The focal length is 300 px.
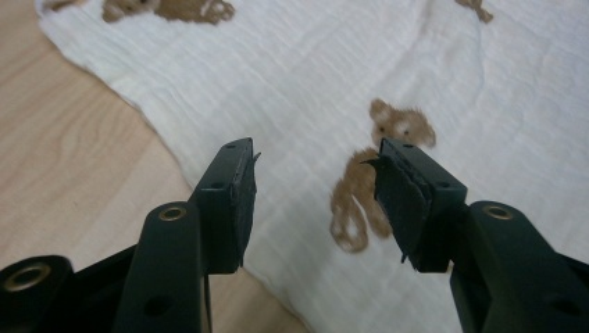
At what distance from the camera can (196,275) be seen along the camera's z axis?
0.055 metres

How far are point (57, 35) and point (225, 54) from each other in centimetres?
9.2

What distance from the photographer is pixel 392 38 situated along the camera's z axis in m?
0.184

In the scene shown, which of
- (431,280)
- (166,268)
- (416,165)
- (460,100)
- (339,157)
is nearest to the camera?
(166,268)

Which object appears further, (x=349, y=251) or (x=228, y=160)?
(x=349, y=251)

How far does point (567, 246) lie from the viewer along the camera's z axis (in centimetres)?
13.7

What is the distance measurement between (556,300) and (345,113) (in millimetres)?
120

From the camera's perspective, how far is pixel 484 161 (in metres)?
0.152

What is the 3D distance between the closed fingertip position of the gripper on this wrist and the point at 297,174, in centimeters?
3.1

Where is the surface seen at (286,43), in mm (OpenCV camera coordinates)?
(-5, -71, 175)

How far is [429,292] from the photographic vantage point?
0.124m

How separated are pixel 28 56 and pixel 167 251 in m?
0.167

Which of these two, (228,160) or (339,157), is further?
(339,157)

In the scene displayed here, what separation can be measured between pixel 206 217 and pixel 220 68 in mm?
112

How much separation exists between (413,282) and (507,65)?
0.148 meters

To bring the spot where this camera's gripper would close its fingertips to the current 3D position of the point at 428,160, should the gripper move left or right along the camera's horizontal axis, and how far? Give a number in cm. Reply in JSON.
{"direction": "right", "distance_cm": 2.9}

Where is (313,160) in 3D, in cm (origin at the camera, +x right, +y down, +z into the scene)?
(0.9, -0.3, 14.5)

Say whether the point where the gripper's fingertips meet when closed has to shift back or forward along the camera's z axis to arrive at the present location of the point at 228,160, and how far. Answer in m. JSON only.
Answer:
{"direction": "back", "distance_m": 0.022}

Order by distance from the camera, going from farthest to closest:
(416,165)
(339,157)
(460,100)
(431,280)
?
(460,100) → (339,157) → (431,280) → (416,165)

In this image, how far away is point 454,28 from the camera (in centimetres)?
19.2

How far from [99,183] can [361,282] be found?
4.73 inches

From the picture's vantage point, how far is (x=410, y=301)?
12.2cm

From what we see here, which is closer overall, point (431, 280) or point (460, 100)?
point (431, 280)

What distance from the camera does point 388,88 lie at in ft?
0.547

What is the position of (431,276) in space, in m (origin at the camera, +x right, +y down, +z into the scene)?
(0.058, 0.046, 0.126)

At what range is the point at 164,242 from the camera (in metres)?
0.063

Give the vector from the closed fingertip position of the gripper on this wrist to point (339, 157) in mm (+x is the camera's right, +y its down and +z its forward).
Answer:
(12, -6, 35)
